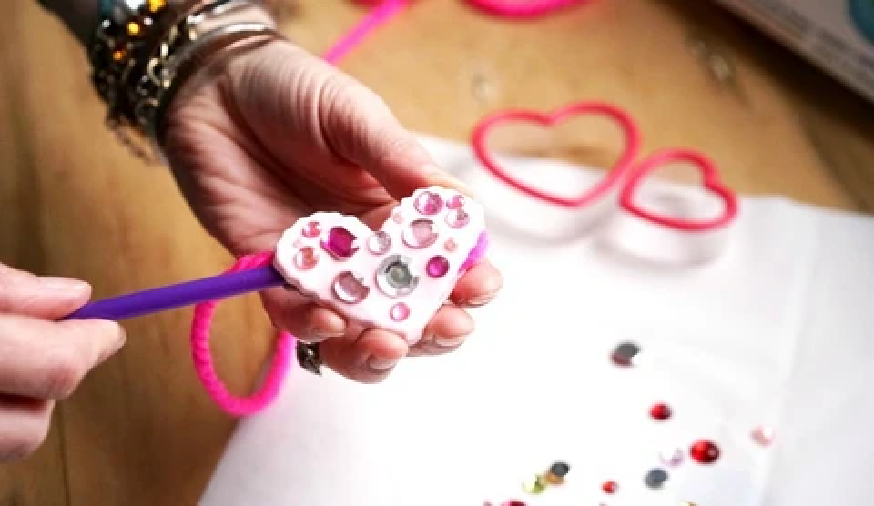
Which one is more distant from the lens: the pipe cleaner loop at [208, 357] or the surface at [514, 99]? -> surface at [514, 99]
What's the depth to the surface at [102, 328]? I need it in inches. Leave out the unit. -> 17.4
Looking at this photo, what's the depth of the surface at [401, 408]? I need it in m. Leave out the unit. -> 0.549
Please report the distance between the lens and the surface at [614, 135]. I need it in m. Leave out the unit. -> 0.650
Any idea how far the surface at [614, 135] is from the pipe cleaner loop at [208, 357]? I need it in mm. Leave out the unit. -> 222
